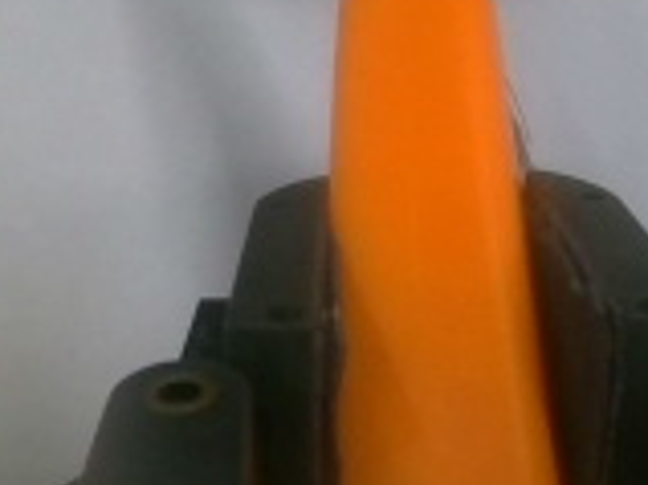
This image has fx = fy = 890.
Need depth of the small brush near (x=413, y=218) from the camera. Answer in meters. 0.089 m, roughly.
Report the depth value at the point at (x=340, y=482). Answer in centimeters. I'd say 8.0 cm.
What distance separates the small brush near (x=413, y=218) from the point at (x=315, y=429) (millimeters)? Looks like 24 mm.
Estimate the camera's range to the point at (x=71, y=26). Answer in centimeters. Close to 20.9 cm.
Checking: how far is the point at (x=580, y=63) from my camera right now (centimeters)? Looks like 20.9 cm.
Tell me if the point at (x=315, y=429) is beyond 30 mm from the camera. Yep
